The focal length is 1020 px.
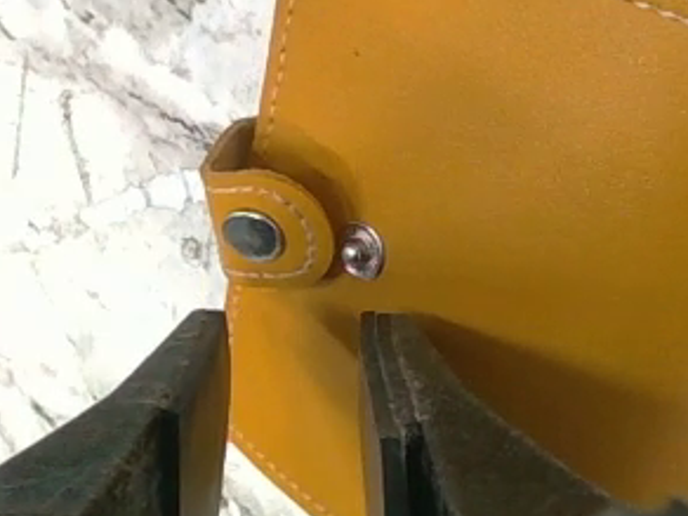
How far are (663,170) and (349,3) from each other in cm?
4.9

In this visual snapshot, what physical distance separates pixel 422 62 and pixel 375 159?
16 millimetres

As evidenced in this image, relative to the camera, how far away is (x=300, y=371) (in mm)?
168

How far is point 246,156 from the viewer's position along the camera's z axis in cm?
15.9

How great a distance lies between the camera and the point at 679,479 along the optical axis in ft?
0.435

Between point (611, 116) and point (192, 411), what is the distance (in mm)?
58

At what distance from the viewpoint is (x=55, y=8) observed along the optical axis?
0.222 metres

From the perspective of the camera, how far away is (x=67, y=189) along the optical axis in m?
0.236

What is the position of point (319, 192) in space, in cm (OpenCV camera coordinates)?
(-0.4, -1.0, 15.1)

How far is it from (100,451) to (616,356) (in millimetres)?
67

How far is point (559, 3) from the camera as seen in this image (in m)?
0.119

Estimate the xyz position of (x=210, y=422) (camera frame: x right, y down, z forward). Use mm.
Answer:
(-16, 20, 126)

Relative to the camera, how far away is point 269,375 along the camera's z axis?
173 mm

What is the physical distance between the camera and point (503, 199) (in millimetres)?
132

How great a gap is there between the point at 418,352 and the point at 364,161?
0.034m

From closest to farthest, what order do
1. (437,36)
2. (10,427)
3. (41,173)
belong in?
(437,36)
(41,173)
(10,427)

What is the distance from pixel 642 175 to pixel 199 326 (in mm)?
59

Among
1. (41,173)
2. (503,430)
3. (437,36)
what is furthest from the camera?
(41,173)

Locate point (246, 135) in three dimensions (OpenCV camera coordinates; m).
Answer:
(-0.015, -0.019, 0.159)

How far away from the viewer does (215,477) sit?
0.130 m

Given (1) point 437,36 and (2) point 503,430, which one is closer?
(2) point 503,430
